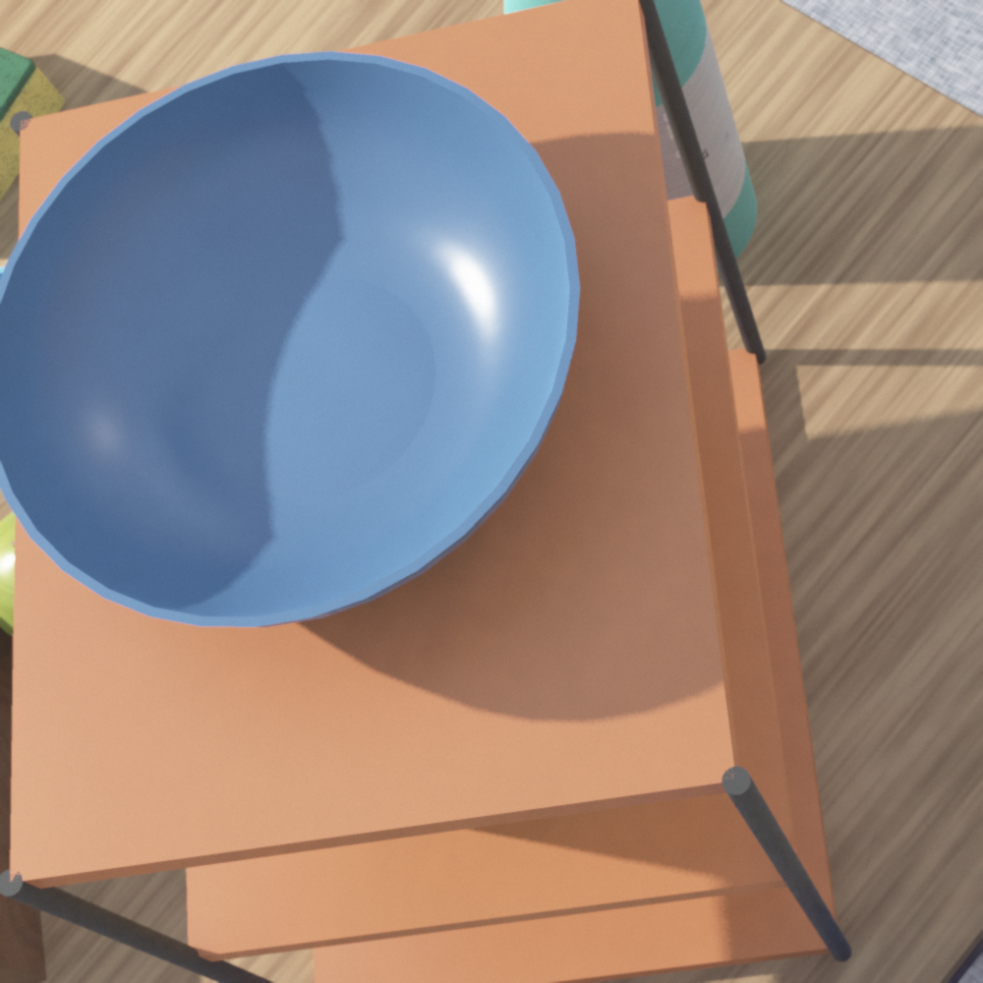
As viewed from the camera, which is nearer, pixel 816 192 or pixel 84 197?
pixel 84 197

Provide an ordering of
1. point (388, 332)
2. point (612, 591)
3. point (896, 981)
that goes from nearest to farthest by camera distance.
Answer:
1. point (612, 591)
2. point (388, 332)
3. point (896, 981)

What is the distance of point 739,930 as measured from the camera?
2.793 feet

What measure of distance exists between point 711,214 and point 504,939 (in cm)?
31.2

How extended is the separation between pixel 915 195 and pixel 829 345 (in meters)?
0.08

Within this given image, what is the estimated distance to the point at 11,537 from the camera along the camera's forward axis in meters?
0.95

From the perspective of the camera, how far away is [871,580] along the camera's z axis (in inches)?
35.57

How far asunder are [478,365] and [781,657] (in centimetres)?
29.4

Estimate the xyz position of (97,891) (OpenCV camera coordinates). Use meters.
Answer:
(-0.178, 0.180, 0.942)

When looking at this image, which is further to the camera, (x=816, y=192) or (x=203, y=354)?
(x=816, y=192)

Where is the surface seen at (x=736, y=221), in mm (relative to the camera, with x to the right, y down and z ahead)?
(112, -123, 954)

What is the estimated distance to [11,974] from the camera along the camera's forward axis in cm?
91.2

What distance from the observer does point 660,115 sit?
847 millimetres

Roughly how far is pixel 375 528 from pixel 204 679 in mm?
70

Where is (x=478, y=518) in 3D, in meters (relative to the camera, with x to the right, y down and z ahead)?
(-0.004, 0.008, 0.580)

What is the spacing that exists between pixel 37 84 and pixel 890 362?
0.47 meters

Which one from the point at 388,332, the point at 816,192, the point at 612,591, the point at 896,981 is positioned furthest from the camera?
the point at 816,192

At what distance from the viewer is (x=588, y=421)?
638 mm

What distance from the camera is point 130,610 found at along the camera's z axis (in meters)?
0.65

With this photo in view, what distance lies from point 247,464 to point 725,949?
323 millimetres

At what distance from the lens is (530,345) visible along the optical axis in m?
0.63

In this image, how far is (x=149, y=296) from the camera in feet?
2.23
